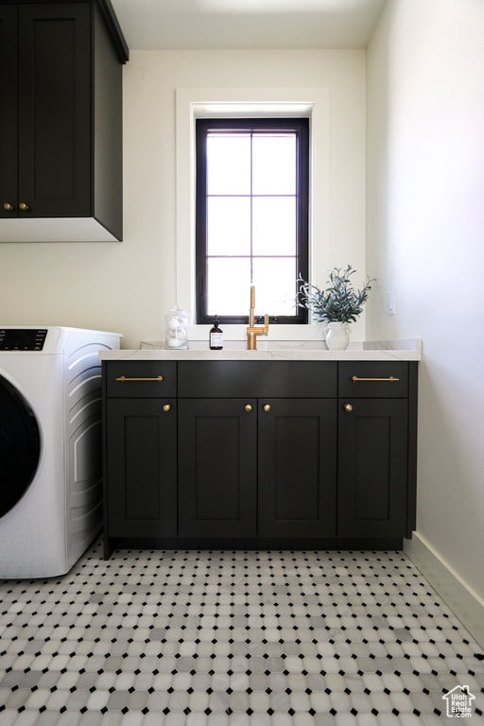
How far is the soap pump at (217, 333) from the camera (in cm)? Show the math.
Endpoints: (216, 315), (216, 350)
Real size ≈ 16.2 cm
Apparent size = 350 - 315 = 35 px
Focal length ≈ 410 px
Distance from the camera = focal length × real size / apparent size = 410 × 16.2 / 35 = 189.8 cm
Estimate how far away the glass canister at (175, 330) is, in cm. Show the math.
Endpoints: (176, 306), (176, 349)
Real size ≈ 21.1 cm
Apparent size = 349 - 306 = 43 px
Distance from the camera = focal length × real size / apparent size = 410 × 21.1 / 43 = 201.2 cm
